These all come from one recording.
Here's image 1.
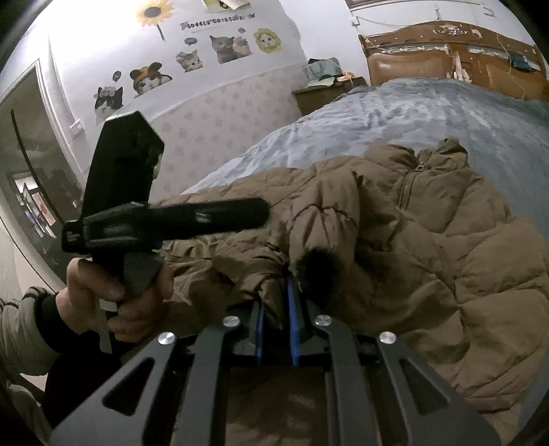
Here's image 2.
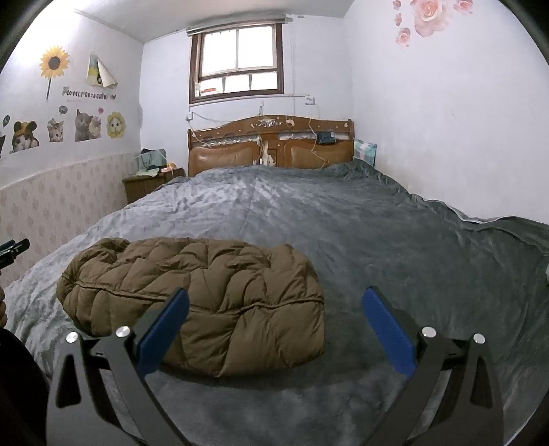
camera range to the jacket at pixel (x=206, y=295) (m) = 0.28
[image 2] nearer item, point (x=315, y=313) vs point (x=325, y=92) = point (x=315, y=313)
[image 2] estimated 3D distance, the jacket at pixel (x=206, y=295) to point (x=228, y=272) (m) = 0.06
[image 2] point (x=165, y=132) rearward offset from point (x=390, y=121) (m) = 0.92
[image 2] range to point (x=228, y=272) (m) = 0.33
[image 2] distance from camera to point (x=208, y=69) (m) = 2.08
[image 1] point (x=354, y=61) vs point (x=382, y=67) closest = point (x=382, y=67)
